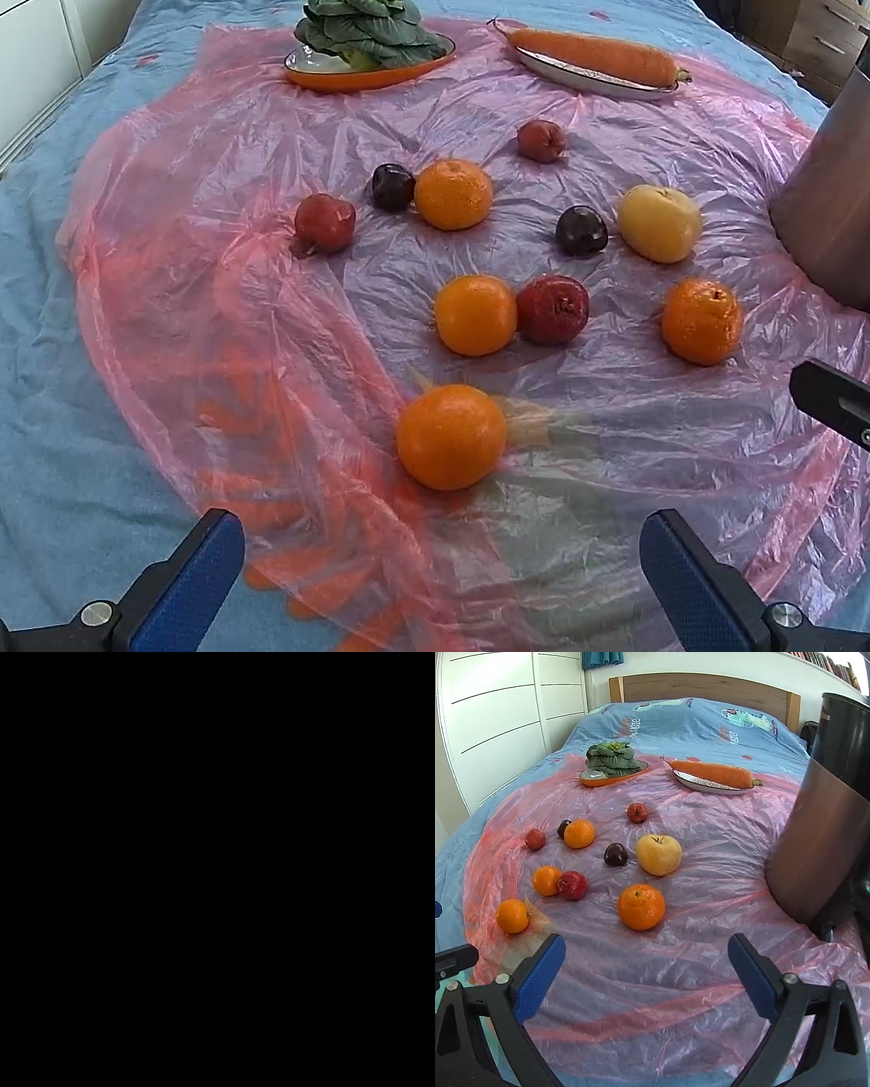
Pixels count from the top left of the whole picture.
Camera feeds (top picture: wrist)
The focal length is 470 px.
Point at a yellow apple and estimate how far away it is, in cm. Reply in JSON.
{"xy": [659, 221], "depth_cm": 23.5}
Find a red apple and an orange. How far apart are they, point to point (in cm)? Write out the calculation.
Red apple: pixel (552, 310), depth ≈ 20.5 cm
Orange: pixel (475, 314), depth ≈ 20.2 cm
Difference across the image ≈ 3.5 cm
Depth difference = 20.5 − 20.2 = 0.3 cm
Straight-line distance = √(difference across the image² + depth difference²) = √(3.5² + 0.3²) = 3.5 cm
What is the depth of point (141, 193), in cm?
26.3
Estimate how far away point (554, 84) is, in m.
0.37
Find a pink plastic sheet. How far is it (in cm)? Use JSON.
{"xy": [283, 337], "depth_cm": 19.8}
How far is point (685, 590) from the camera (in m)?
0.08
